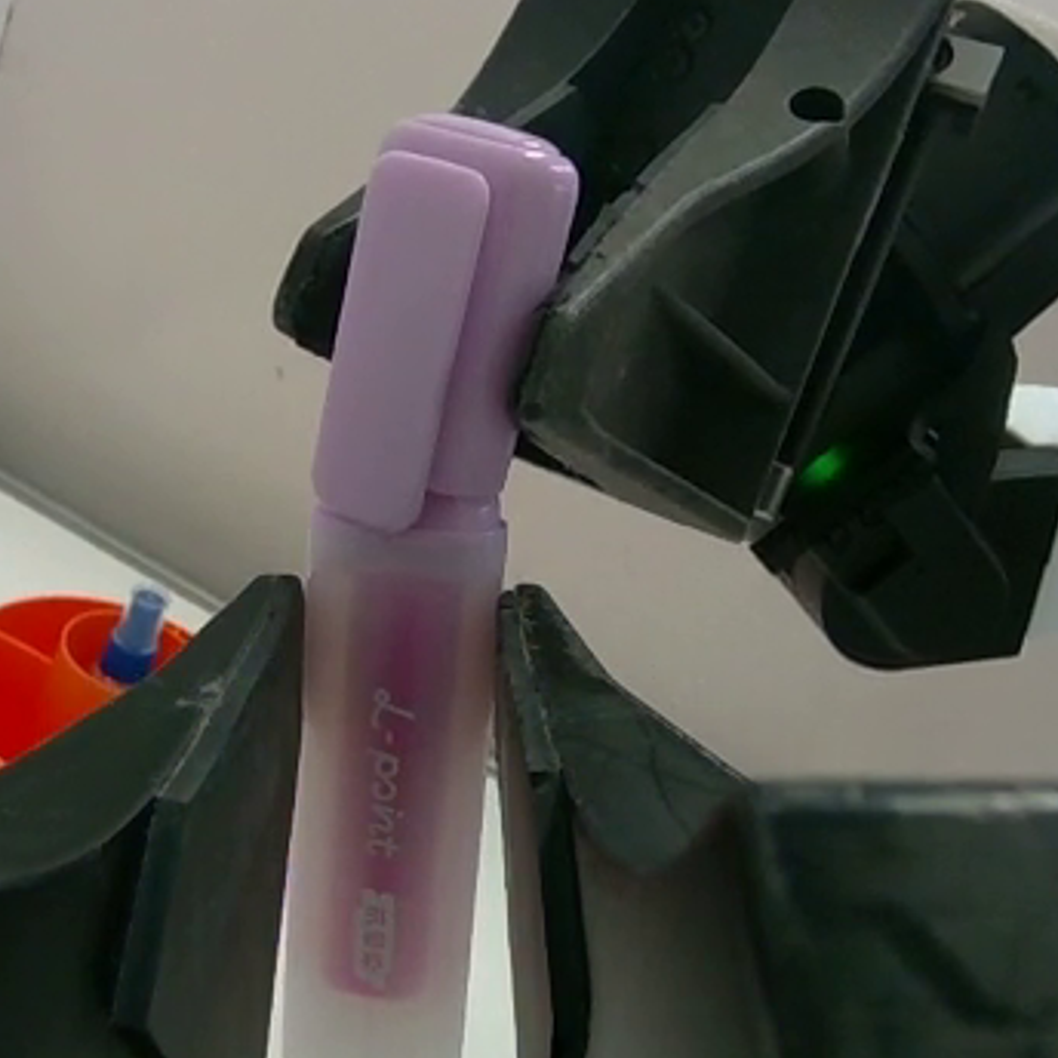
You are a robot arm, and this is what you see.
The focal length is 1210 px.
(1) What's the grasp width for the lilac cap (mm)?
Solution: Around 20 mm
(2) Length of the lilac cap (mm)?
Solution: Around 45 mm
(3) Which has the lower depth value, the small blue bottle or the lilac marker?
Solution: The lilac marker
